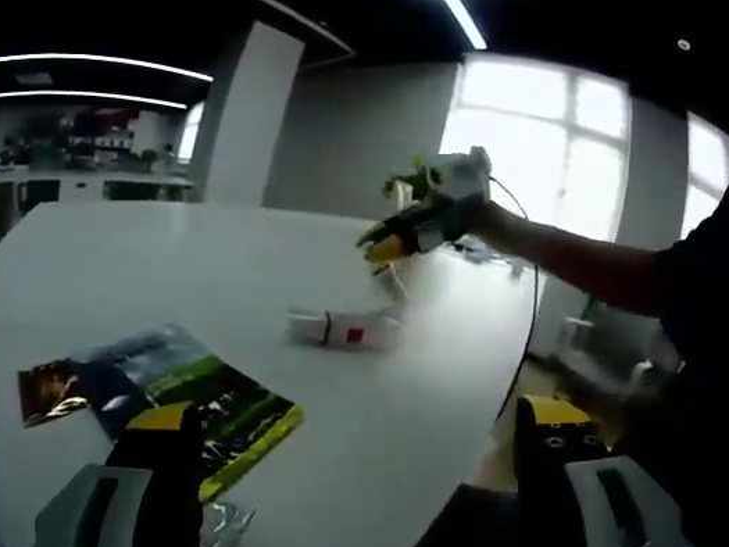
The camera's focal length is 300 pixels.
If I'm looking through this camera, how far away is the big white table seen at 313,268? About 0.56 m.
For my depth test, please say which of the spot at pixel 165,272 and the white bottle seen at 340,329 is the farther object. The spot at pixel 165,272.
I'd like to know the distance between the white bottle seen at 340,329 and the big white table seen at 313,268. About 0.28 m.
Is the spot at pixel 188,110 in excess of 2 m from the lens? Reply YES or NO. YES.
